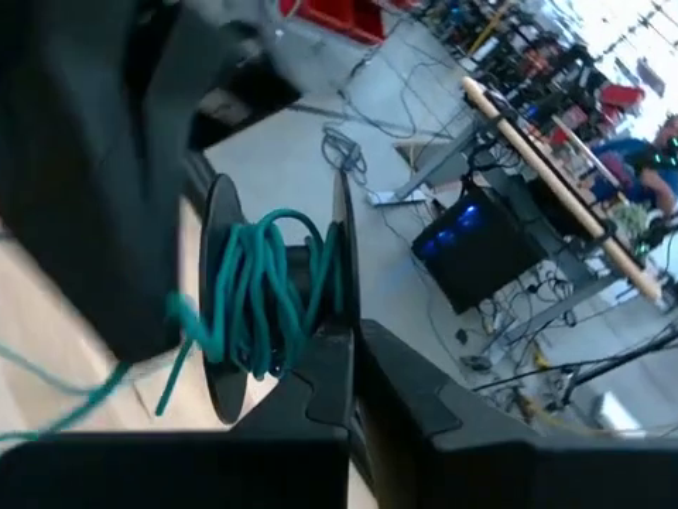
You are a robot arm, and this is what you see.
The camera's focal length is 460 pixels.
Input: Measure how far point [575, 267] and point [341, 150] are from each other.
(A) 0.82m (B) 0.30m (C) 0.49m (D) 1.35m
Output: D
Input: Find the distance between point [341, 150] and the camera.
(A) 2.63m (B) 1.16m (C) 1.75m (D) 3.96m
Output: A
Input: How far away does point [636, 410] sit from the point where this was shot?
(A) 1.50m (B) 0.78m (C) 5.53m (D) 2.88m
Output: D
